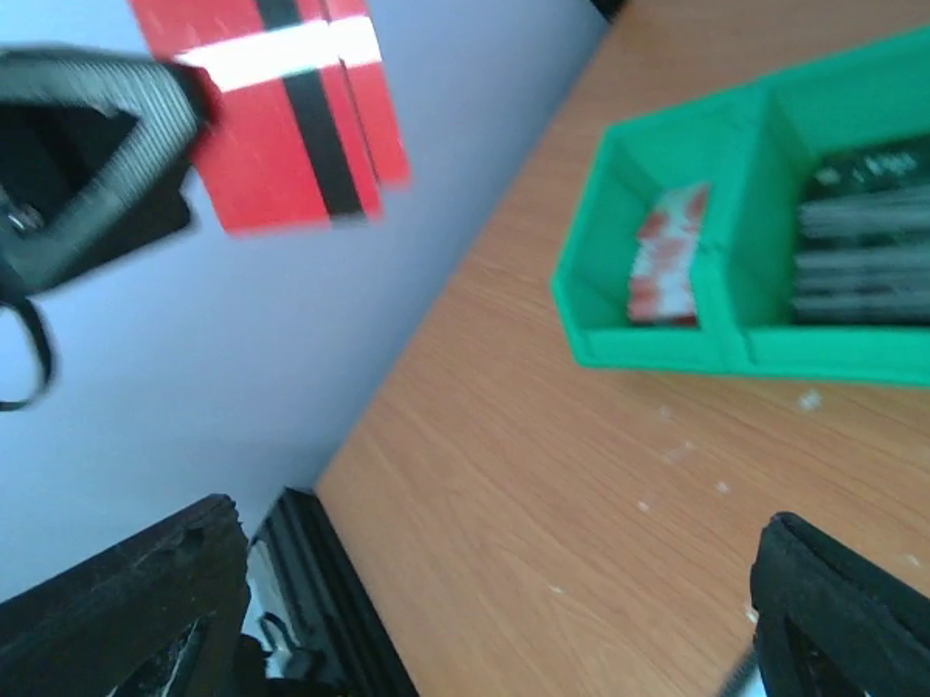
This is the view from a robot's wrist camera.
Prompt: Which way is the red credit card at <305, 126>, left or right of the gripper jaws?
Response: Left

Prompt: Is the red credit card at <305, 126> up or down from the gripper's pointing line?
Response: Up

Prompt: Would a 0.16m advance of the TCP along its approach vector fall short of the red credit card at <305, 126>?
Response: No

